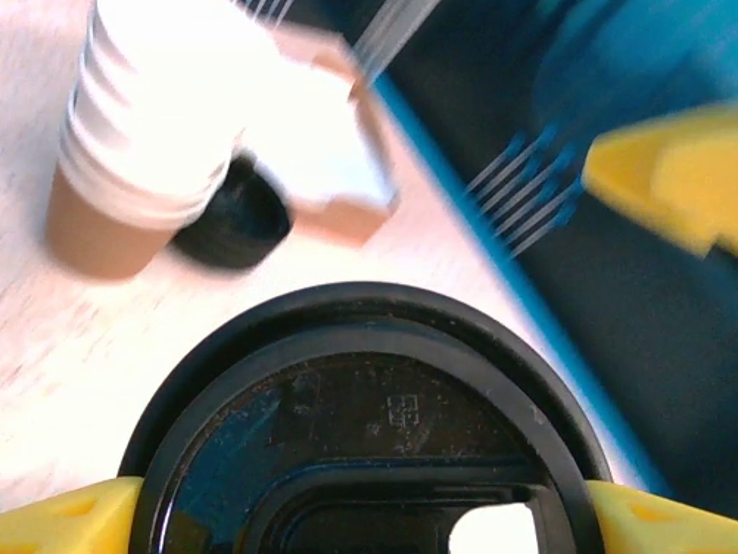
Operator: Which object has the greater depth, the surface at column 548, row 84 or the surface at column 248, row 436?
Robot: Of the two, the surface at column 548, row 84 and the surface at column 248, row 436, the farther is the surface at column 548, row 84.
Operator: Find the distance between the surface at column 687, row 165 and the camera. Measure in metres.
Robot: The camera sees the surface at column 687, row 165 at a depth of 0.150 m.
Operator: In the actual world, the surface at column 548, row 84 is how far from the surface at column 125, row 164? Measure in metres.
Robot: As the crow flies, the surface at column 548, row 84 to the surface at column 125, row 164 is 0.583 m.
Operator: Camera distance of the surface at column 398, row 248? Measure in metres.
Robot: The distance between the lens and the surface at column 398, row 248 is 0.614 m.
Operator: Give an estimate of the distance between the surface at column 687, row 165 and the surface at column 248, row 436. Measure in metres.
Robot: Going straight from the surface at column 687, row 165 to the surface at column 248, row 436 covers 0.130 m.
